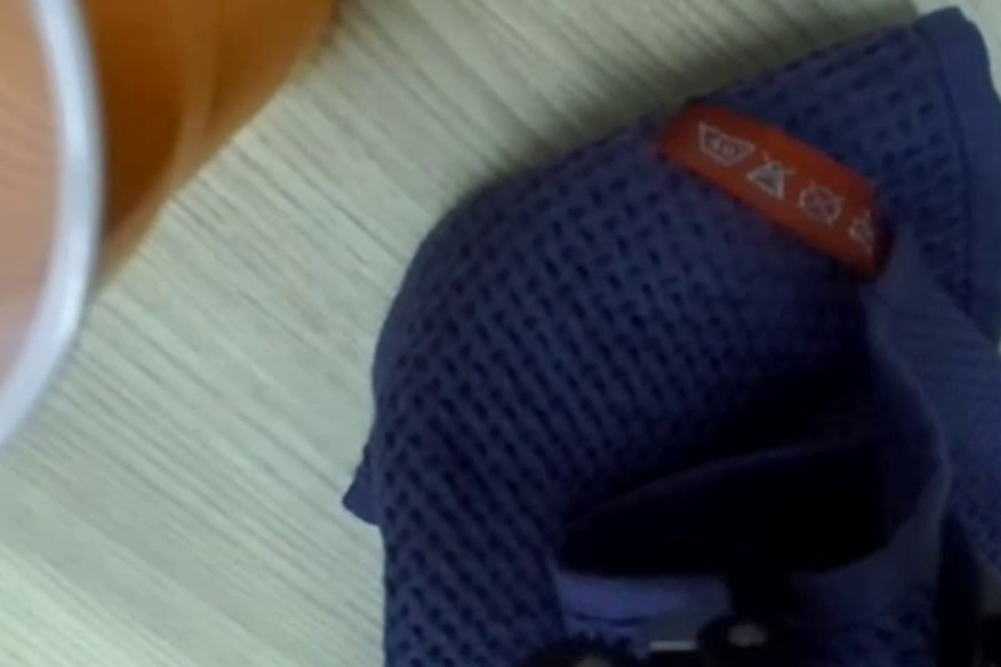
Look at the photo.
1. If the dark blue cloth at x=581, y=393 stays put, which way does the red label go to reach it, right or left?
left
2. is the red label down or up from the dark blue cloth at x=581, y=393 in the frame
up
